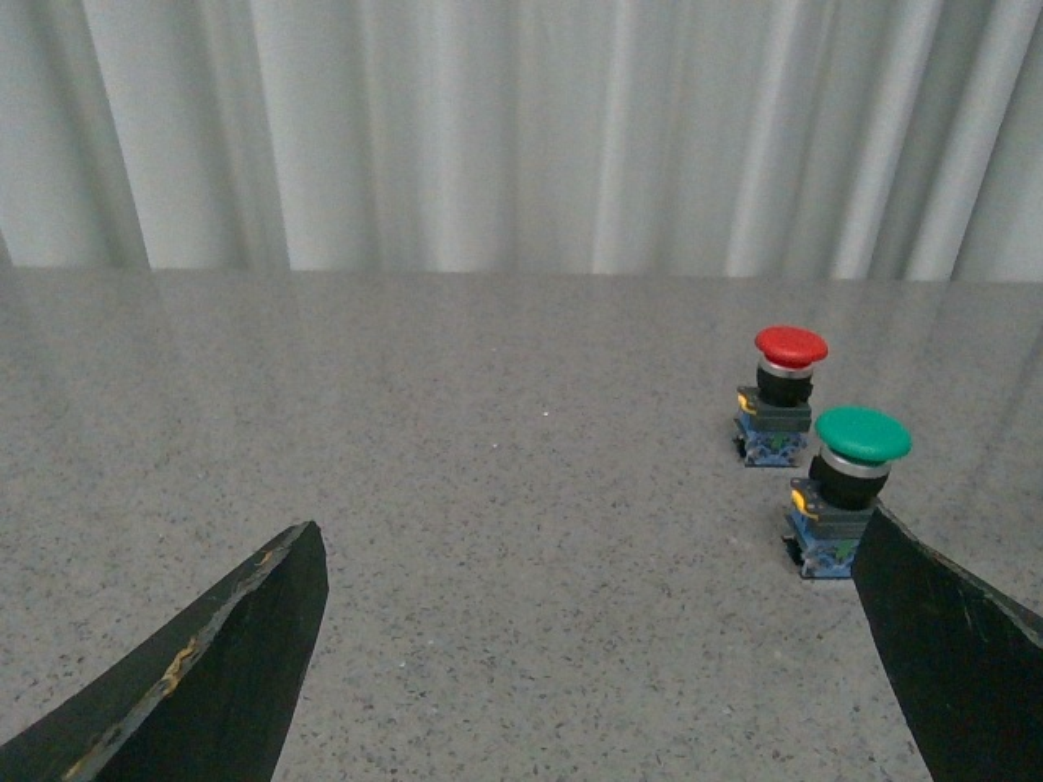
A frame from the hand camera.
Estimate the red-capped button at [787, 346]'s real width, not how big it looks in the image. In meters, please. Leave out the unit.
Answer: 0.036
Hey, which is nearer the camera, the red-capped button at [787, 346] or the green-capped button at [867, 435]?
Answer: green-capped button
